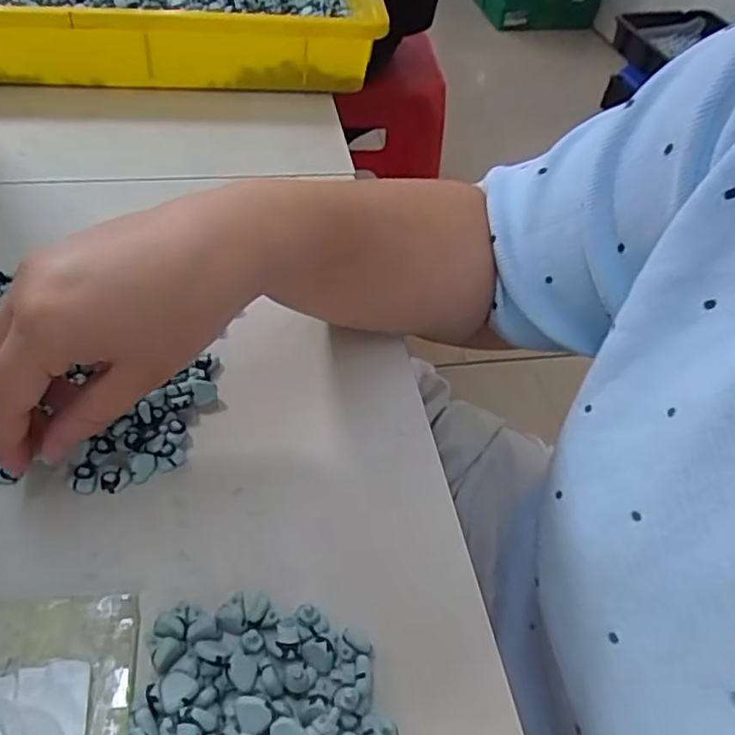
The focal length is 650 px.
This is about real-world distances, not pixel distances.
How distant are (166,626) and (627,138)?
27.2 centimetres

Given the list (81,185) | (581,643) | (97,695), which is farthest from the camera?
(81,185)

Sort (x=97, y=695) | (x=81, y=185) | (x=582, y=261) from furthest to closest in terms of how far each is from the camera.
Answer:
(x=81, y=185) → (x=582, y=261) → (x=97, y=695)

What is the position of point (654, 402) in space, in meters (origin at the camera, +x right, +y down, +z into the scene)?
(0.110, 0.013, 0.267)

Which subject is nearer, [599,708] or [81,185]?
[599,708]

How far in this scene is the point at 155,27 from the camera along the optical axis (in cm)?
45.7

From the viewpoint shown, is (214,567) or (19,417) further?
(214,567)

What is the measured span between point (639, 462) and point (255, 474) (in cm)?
15.7

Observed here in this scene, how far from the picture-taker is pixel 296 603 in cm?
25.8

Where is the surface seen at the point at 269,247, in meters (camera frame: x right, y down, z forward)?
(-0.038, -0.046, 0.244)

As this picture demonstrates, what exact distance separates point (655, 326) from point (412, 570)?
0.451ft

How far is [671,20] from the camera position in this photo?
2204 mm

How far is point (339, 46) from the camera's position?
19.28 inches

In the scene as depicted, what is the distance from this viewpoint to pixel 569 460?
0.305 m

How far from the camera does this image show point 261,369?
32.0 centimetres

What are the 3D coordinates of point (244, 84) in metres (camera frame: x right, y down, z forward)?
(-0.102, -0.234, 0.513)

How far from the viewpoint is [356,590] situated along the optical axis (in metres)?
0.267

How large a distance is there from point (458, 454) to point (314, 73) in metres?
0.320

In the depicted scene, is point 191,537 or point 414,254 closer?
point 191,537

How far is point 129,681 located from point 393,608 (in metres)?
0.101

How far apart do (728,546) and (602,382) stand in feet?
0.266

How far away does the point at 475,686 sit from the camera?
248 millimetres

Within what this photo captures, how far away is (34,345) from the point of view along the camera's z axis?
0.693 feet
